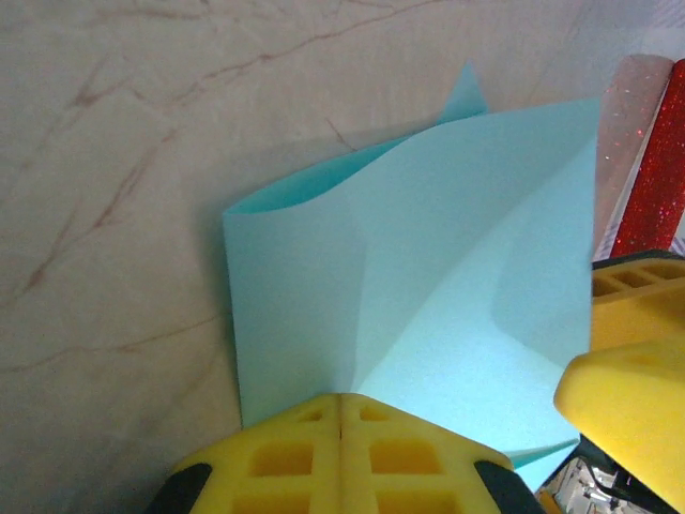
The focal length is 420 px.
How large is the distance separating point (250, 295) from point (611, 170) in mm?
294

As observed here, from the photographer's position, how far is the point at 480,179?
0.096 m

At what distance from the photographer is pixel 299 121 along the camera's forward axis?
2.42 inches

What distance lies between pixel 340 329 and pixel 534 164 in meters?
0.062

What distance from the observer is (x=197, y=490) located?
0.057 m

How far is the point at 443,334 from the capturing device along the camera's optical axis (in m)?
0.105

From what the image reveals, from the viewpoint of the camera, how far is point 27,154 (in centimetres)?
3.8

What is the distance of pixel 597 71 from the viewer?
0.572 feet

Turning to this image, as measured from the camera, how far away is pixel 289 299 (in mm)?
70

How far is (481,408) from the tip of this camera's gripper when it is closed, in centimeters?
4.5

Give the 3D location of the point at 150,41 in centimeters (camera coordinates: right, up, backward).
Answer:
(-1.9, 2.2, -4.3)

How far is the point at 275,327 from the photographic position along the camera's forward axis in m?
0.069

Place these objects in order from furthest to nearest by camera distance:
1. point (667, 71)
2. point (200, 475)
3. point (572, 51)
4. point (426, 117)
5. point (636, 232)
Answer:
point (636, 232) → point (667, 71) → point (572, 51) → point (426, 117) → point (200, 475)

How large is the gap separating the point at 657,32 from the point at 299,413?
30.0 cm

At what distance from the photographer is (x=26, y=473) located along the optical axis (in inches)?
1.87

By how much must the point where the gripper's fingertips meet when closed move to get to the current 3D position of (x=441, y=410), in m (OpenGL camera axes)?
(0.027, -0.005, -0.017)

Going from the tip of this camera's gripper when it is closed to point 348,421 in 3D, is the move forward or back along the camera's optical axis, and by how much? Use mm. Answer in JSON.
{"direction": "back", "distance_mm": 17}

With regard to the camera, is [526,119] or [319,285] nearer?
[319,285]

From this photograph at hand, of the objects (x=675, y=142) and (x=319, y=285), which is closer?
(x=319, y=285)

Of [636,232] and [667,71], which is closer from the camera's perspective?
[667,71]

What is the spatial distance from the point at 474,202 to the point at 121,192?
0.076 m

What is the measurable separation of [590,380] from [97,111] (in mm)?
103

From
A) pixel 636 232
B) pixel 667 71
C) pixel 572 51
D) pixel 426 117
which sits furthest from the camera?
pixel 636 232

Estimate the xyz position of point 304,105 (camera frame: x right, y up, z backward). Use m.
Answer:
(-0.005, 0.022, -0.061)

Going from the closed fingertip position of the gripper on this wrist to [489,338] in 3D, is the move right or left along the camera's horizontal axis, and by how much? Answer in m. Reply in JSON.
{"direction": "right", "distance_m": 0.039}

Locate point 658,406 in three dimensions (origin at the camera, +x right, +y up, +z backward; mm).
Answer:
(65, -30, -84)

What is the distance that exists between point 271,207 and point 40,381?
0.115 ft
